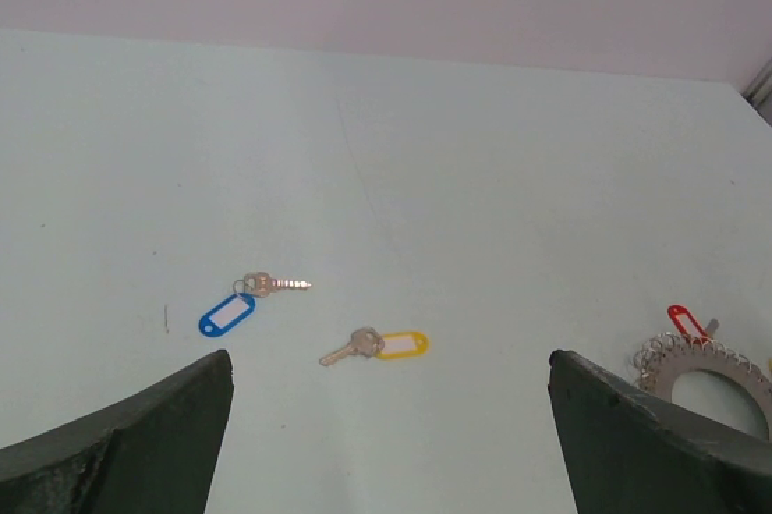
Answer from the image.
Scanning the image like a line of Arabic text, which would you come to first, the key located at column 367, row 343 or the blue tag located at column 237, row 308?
the key
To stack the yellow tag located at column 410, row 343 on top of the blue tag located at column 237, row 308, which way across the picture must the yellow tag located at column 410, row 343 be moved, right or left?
left
